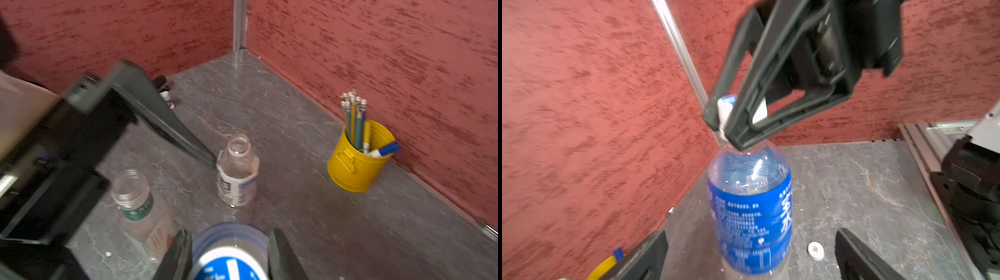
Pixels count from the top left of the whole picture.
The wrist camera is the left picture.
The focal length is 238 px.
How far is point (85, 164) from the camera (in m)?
0.159
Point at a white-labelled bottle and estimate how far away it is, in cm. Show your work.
Pixel: (237, 175)
Edge pixels: (217, 170), (258, 170)
Span in the image = 258 - 217 = 41 px
True span ≈ 5.9 cm
Depth = focal length · true span / span in the image = 238 · 5.9 / 41 = 34.2 cm
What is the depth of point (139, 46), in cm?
73.0
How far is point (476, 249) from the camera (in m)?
0.427
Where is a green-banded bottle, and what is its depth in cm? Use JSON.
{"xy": [136, 202], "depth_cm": 28.7}
